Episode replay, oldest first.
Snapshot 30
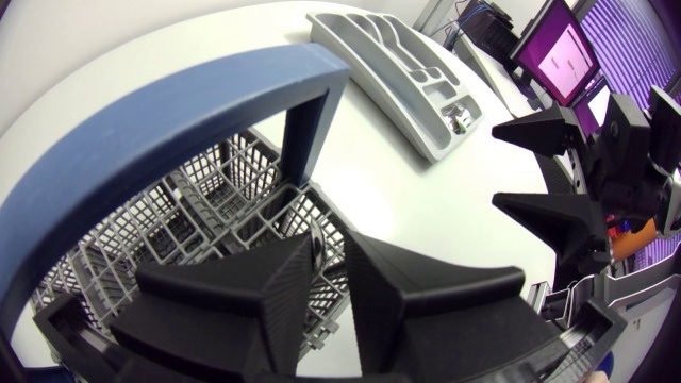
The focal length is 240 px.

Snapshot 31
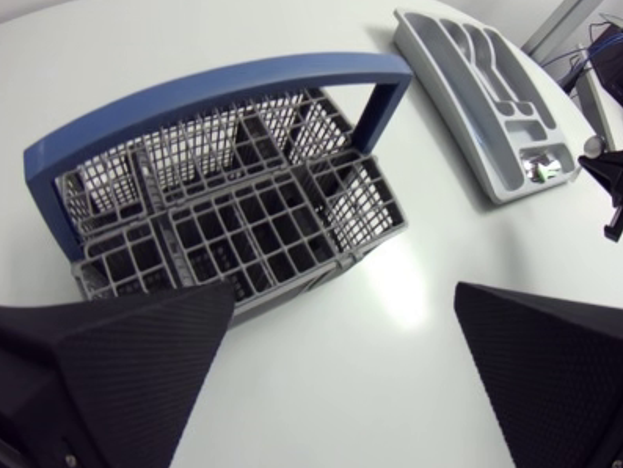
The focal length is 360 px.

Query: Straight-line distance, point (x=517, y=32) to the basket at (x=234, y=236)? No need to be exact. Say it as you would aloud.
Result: one thousand two hundred ninety-five millimetres
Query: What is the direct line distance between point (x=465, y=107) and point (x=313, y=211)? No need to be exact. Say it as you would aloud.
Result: four hundred twelve millimetres
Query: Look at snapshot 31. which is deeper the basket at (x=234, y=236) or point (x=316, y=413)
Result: point (x=316, y=413)
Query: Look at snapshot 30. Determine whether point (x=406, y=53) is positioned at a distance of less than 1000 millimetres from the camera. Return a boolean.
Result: true
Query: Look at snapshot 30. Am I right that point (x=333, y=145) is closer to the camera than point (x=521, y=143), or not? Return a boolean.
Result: false
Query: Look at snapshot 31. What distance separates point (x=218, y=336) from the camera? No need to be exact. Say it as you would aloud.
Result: one hundred four millimetres
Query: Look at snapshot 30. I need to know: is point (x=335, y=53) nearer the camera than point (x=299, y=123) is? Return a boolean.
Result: false
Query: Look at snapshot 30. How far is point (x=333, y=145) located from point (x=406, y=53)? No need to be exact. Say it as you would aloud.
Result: three hundred forty-two millimetres
